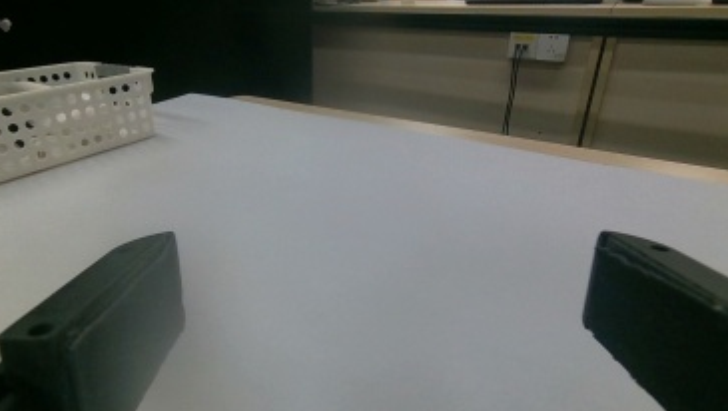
**Which one is closer up, pixel (x=709, y=64) or pixel (x=62, y=194)?**
pixel (x=62, y=194)

**Check whether the distance from the camera to pixel (x=164, y=270) is below 4 cm. Reply YES or NO.**
NO

**Tell me: pixel (x=356, y=312) or pixel (x=405, y=94), which is nearer the camera?**
pixel (x=356, y=312)

